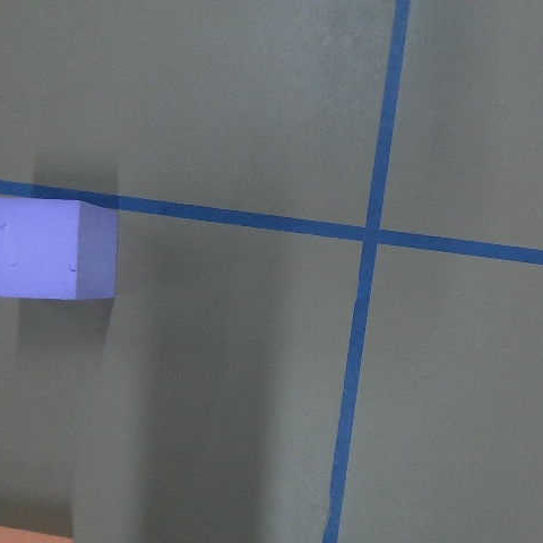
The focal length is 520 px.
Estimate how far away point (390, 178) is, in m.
0.368
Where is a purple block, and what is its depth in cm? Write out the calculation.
Position in the image: (44, 248)
Endpoints: (45, 297), (49, 199)
Size in pixels = √((49 − 45)² + (297 − 199)²) = 98 px
True size ≈ 5.9 cm
Depth = focal length × true size / size in pixels = 520 × 5.9 / 98 = 31.3 cm
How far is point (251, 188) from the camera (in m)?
0.370
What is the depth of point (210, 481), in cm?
36.6
